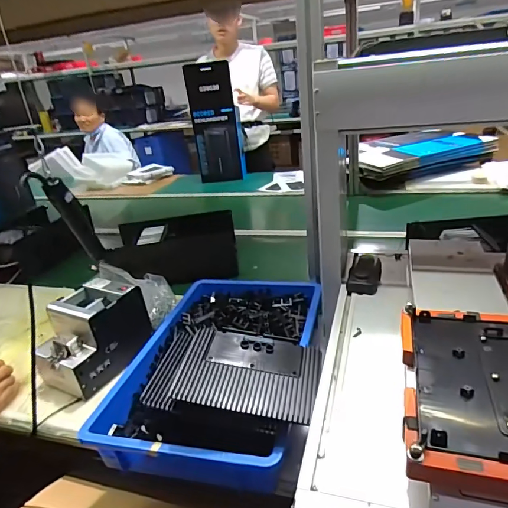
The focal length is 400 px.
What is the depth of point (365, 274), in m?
0.68
